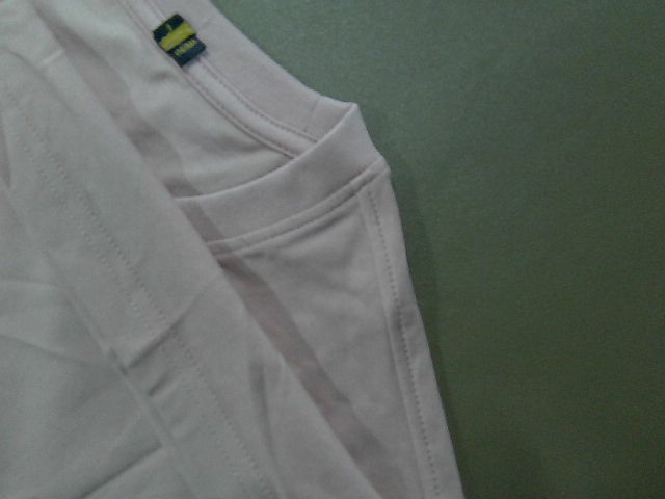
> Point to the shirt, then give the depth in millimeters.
(x=157, y=312), 159mm
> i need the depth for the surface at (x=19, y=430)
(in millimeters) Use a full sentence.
The surface at (x=19, y=430) sits 163mm from the camera.
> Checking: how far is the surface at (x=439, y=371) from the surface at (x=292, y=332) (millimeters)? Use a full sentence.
The distance separating the surface at (x=439, y=371) and the surface at (x=292, y=332) is roughly 49mm.
